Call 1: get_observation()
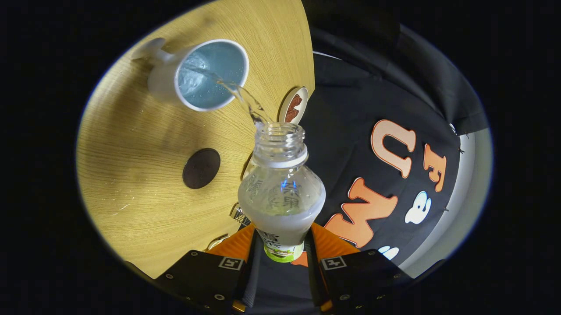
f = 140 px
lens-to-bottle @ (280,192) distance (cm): 8.2
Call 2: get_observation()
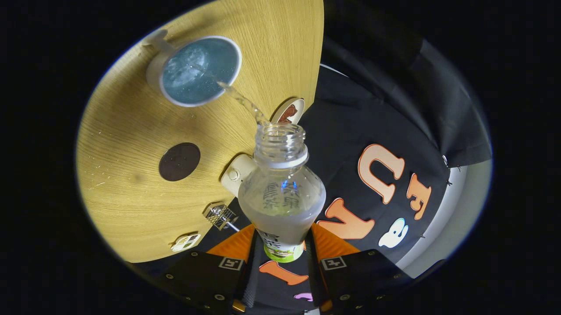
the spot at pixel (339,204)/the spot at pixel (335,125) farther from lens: spot at pixel (335,125)
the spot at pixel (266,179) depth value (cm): 8.4
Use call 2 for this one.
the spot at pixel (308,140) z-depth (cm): 70.0
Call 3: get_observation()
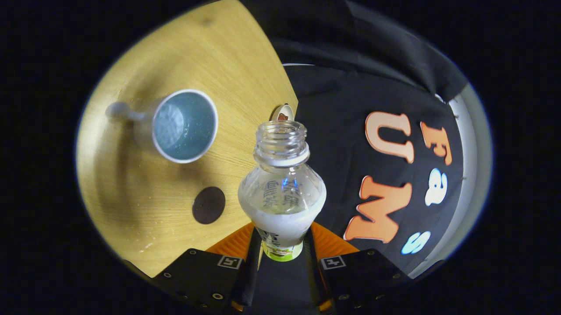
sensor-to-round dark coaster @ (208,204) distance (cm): 30.2
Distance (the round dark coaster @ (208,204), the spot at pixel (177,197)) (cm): 9.6
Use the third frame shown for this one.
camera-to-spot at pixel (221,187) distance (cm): 34.6
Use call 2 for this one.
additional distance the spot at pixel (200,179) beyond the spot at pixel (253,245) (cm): 28.5
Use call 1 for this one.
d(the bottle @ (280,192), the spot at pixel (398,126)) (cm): 88.0
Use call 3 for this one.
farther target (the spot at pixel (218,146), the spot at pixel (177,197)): spot at pixel (218,146)
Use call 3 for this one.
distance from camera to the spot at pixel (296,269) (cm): 54.5
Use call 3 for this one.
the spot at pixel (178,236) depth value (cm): 20.6
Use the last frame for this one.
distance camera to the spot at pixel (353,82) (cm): 71.4
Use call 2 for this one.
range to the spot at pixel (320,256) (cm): 7.8
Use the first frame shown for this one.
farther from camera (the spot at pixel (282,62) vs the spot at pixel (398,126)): spot at pixel (398,126)
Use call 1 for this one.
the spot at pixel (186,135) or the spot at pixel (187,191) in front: spot at pixel (186,135)
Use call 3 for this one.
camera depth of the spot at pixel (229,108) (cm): 31.9
